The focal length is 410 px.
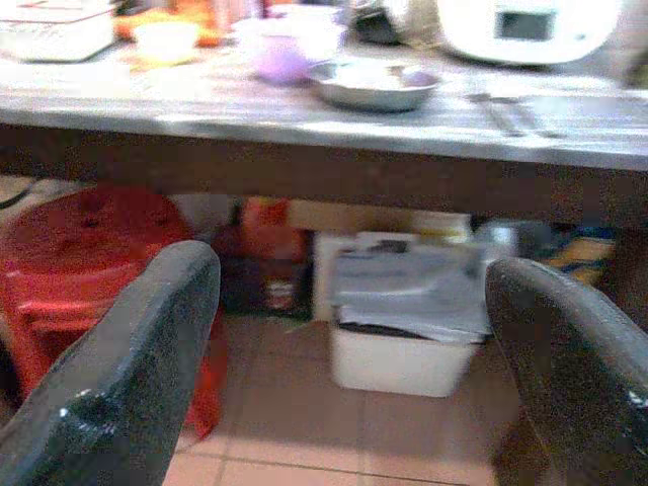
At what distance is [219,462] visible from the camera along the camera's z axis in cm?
84.6

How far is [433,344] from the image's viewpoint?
86.8 cm

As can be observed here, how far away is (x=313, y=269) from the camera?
3.610ft

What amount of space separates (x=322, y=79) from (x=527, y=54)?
41.8 cm

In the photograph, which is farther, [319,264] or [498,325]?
[319,264]

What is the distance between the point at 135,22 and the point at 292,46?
438 millimetres

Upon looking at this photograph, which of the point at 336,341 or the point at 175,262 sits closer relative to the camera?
the point at 175,262

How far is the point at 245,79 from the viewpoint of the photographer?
0.545 m

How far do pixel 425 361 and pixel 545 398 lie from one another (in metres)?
0.883

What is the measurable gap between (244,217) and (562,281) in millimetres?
1007

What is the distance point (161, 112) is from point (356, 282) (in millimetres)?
583

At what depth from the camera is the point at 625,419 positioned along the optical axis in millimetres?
58

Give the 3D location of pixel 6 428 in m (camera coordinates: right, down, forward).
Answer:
(-0.041, 0.024, 0.052)

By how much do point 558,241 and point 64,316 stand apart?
959mm

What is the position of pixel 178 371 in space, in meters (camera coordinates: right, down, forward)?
(-0.027, 0.023, 0.074)

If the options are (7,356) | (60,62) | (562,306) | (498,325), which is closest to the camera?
(562,306)

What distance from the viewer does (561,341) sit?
0.238 feet

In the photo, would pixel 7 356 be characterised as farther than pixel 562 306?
Yes

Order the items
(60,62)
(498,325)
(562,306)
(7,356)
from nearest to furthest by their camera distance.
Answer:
(562,306)
(498,325)
(60,62)
(7,356)

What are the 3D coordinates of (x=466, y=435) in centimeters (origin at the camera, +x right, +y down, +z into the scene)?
(30.8, 43.3, 91.2)

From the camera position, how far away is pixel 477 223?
110.6 cm

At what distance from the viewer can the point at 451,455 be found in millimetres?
875

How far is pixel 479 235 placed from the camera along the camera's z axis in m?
1.052
